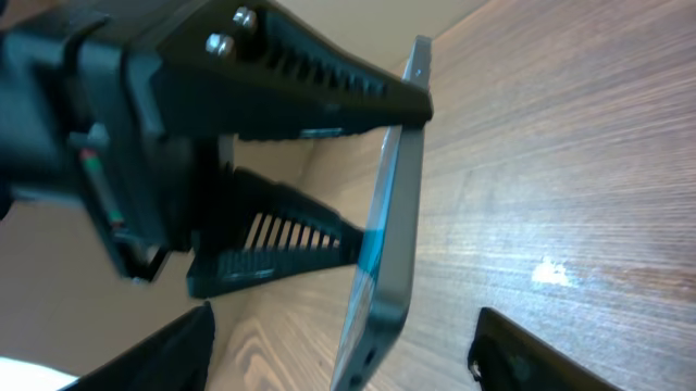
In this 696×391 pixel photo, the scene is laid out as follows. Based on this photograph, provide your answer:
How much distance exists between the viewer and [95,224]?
11.5 centimetres

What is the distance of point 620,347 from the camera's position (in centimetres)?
19.2

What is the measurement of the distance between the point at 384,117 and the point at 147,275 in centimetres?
11.2

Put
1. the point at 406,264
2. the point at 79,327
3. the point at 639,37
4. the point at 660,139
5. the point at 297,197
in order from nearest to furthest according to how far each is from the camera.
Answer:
the point at 406,264
the point at 297,197
the point at 660,139
the point at 639,37
the point at 79,327

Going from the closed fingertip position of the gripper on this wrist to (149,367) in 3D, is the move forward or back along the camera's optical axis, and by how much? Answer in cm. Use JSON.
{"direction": "back", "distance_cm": 3.1}

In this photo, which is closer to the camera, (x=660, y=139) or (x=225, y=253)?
(x=225, y=253)

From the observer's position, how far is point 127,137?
0.282 ft

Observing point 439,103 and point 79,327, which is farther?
point 79,327

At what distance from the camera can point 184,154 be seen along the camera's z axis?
0.115 m

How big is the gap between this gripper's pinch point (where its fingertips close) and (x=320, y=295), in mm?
448

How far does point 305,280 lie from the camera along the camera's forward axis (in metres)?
0.598

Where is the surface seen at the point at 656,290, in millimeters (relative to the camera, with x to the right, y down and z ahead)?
(170, 52, 190)

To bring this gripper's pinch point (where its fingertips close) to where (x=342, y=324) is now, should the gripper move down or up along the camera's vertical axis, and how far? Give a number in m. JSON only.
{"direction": "down", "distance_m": 0.127}

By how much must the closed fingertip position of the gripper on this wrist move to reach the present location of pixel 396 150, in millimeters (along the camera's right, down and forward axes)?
(15, -48, 7)

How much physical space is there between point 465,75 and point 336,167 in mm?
334

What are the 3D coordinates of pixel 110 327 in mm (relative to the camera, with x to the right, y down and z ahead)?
(-472, 268, 704)

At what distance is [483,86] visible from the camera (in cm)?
41.5

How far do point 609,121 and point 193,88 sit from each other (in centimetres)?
29.3

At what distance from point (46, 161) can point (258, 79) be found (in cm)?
7.2

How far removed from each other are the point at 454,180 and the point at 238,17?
12.66 inches

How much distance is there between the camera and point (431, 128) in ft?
1.556

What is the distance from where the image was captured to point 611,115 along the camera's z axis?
258 mm

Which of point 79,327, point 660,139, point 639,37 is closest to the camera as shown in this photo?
point 660,139

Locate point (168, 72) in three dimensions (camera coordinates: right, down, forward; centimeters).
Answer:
(-3.8, -2.6, 7.5)

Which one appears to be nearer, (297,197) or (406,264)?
(406,264)

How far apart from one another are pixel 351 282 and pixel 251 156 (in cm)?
52.6

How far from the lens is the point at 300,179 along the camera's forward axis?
913mm
